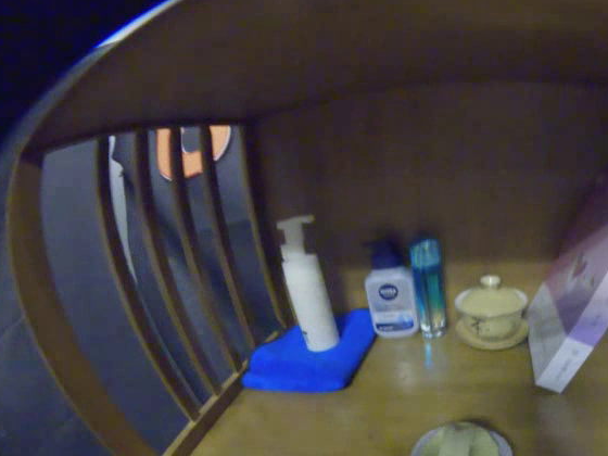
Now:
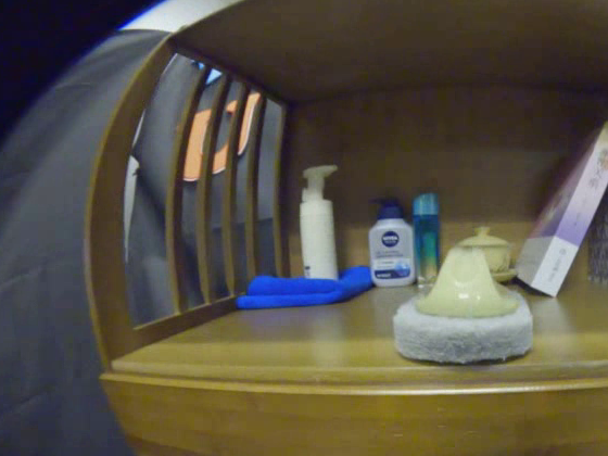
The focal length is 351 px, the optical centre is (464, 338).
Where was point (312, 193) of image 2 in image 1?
[292, 250]
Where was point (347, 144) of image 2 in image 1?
[327, 167]
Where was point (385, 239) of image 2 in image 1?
[383, 292]
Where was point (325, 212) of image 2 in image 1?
[311, 271]
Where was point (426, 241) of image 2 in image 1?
[429, 287]
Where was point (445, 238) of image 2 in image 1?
[451, 283]
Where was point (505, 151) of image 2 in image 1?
[522, 174]
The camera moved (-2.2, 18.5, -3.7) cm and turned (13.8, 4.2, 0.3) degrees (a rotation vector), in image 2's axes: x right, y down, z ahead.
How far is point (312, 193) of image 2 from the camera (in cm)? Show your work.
Match in image 1: (292, 250)
Lens distortion: too large to triangulate
Depth by eye ≈ 38.3 cm
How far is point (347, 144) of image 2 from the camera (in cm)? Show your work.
Match in image 1: (327, 167)
Lens distortion: too large to triangulate
Depth by eye ≈ 42.1 cm
